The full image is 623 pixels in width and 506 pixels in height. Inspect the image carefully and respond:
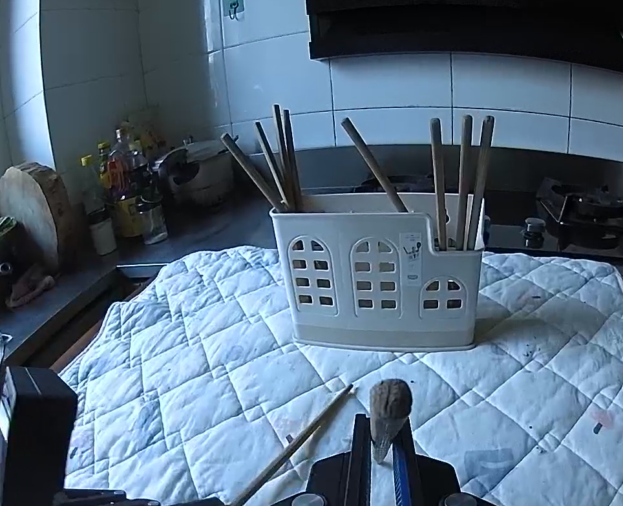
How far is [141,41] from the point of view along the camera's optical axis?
1.17m

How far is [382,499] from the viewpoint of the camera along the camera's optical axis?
0.743 feet

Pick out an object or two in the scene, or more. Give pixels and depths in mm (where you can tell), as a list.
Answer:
- white slotted utensil holder (378, 289): 363 mm
- round cutting board (32, 205)
- gas stove (591, 212): 690 mm

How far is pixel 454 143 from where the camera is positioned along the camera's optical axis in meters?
1.02

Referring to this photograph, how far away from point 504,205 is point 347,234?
665mm

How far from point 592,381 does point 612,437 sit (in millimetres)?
71

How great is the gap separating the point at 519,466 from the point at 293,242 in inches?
10.70

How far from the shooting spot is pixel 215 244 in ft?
2.75

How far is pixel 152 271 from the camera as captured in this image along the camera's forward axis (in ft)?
2.63

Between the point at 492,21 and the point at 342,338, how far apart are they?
0.89 meters

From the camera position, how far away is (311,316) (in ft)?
1.32

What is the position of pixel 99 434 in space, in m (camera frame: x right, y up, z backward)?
(-0.216, -0.163, -0.322)

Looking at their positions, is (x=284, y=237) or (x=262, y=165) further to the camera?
(x=262, y=165)

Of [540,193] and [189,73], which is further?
[189,73]

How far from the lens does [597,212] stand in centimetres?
68.6

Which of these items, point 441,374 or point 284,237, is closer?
point 441,374

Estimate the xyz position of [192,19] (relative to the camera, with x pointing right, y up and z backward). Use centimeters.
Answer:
(-40.7, 76.9, -109.7)

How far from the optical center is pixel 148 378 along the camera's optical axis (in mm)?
397
